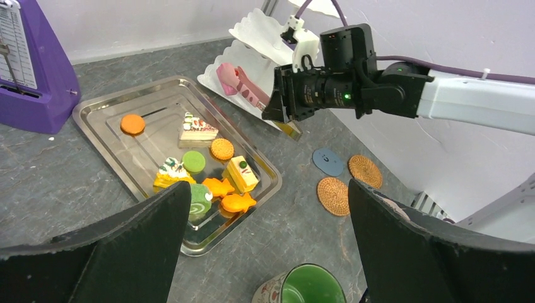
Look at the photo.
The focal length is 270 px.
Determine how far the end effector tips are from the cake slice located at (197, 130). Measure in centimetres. ~41.3 cm
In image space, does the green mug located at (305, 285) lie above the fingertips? no
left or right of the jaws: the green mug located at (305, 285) right
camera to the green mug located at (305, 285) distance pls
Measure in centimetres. ~42.2 cm
